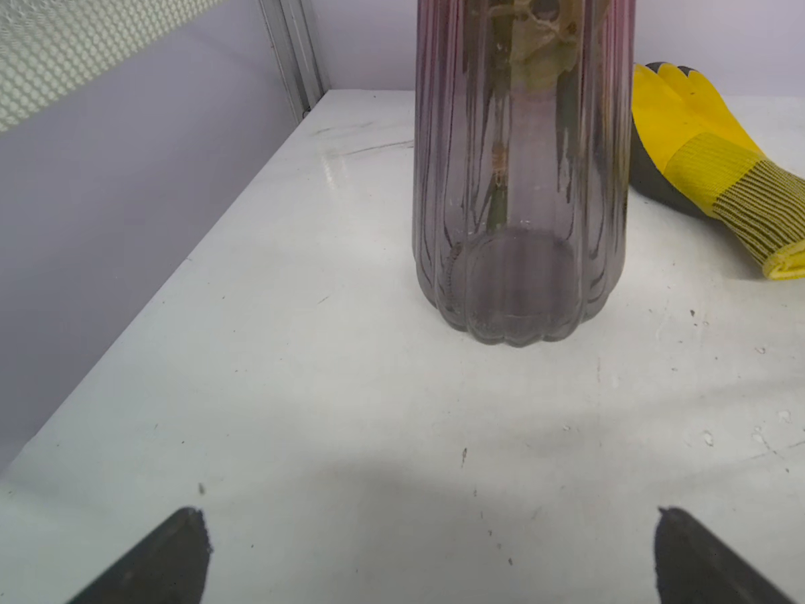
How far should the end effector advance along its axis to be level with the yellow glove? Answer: About 133 mm
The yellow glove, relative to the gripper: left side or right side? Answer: Right
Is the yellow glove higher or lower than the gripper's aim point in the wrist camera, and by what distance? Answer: 13 mm up
